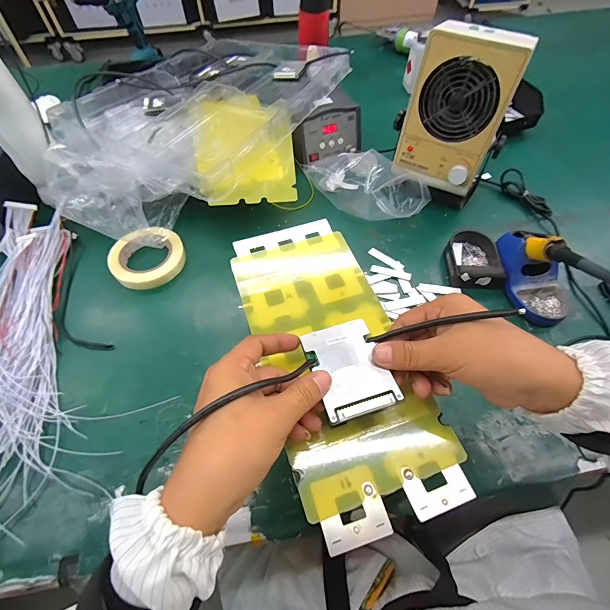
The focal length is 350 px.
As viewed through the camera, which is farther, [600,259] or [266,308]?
[600,259]

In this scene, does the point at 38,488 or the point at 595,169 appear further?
the point at 595,169

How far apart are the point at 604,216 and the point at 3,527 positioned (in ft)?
3.123

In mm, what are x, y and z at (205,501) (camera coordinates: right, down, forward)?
(-57, 113, 199)

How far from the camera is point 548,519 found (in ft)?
1.681

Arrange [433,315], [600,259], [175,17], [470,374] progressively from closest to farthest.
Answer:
[470,374], [433,315], [600,259], [175,17]

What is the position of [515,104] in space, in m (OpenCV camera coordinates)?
(0.454, -0.432, 0.746)

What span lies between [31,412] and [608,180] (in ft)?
3.481

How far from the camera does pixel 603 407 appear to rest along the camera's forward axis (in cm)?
22.4

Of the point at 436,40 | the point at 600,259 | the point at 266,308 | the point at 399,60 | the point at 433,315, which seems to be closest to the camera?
the point at 433,315

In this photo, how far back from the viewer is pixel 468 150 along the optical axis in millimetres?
542

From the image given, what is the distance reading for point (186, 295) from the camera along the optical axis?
0.542 metres

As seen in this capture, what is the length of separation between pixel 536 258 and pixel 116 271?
24.82 inches

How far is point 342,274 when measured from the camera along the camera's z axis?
38.7 cm

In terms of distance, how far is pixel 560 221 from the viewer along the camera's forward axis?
60.6cm

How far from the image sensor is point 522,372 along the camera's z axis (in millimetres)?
236

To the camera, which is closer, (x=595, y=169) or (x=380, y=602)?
(x=380, y=602)

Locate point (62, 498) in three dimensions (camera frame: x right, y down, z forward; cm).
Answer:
(-27.1, 21.7, 38.8)

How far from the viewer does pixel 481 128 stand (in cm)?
52.5

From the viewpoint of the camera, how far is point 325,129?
0.660 m

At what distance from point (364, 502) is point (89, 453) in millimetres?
340

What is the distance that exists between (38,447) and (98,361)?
0.119 metres

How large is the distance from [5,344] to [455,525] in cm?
69.6
